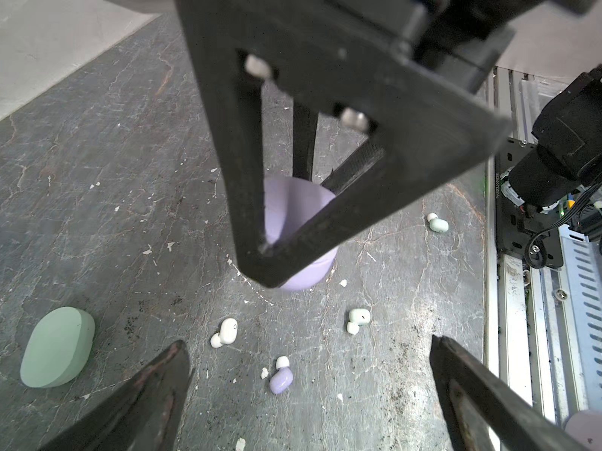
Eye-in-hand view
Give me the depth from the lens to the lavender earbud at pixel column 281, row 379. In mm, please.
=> Roughly 228 mm.
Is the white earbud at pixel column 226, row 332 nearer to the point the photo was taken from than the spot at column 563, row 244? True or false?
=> True.
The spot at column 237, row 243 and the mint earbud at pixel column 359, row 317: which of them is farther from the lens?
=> The mint earbud at pixel column 359, row 317 sits farther back.
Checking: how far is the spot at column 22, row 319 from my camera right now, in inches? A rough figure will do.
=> Roughly 10 in from the viewpoint.
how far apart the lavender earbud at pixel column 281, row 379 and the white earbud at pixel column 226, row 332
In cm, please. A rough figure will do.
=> It comes to 7 cm.
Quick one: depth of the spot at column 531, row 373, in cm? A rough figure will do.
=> 24 cm from the camera.
